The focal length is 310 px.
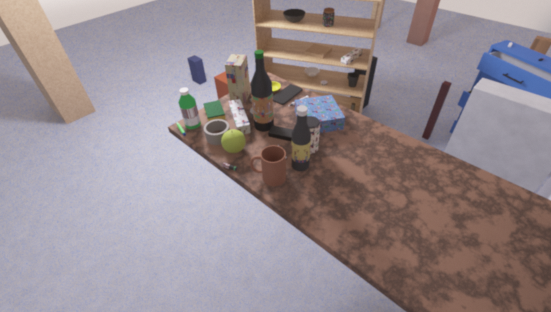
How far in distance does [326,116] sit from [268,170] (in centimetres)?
34.8

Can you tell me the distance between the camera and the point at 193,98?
3.803ft

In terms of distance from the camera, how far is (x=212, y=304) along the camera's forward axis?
163.1 centimetres

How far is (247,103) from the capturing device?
1.331 meters

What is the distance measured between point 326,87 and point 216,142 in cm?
138.8

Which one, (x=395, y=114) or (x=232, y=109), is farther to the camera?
(x=395, y=114)

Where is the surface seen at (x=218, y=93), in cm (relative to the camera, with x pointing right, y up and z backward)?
(-49.9, 54.4, -274.7)

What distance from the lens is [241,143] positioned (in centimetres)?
107.2

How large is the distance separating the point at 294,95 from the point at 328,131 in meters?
0.269

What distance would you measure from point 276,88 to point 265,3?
3.627ft

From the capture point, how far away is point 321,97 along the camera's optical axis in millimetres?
1245

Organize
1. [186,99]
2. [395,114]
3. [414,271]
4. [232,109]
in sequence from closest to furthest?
[414,271] → [186,99] → [232,109] → [395,114]

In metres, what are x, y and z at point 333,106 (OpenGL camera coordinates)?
(0.221, 0.189, -1.196)

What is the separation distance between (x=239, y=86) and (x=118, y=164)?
1587mm

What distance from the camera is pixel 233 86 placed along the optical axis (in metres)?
1.281

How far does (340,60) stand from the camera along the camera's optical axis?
215.6 centimetres

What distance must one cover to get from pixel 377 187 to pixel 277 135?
0.394 metres

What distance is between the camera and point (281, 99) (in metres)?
1.327

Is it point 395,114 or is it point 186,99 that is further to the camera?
point 395,114

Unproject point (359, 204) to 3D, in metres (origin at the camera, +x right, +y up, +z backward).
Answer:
(0.250, -0.145, -0.931)

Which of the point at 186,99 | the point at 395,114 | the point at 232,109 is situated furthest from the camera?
the point at 395,114

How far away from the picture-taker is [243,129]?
3.828ft
